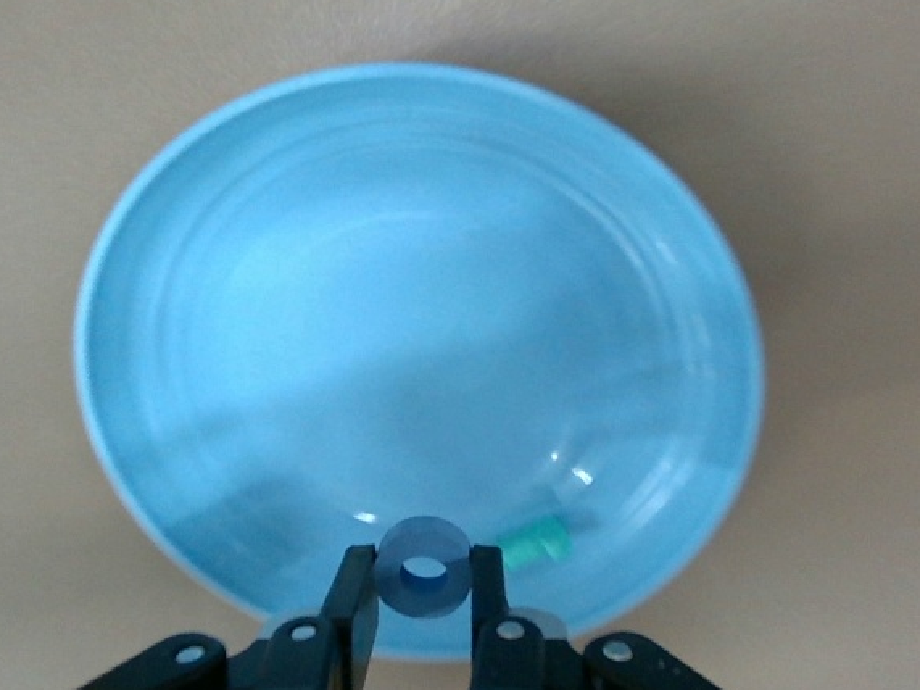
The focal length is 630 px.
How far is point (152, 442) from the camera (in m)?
0.201
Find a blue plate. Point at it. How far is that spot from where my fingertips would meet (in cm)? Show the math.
Where the fingertips would meet: at (421, 581), depth: about 16.4 cm
Blue plate: at (397, 290), depth: about 18.9 cm
Ahead = object depth - fingertip depth = 18.9 - 16.4 = 2.5 cm
Right of the fingertips: about -0.9 cm
Down from the fingertips: about -7.9 cm
Distance = sqrt(ahead^2 + right^2 + down^2) = sqrt(2.5^2 + (-0.9)^2 + (-7.9)^2) = 8.3 cm
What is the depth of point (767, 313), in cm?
19.2
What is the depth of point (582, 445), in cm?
20.9
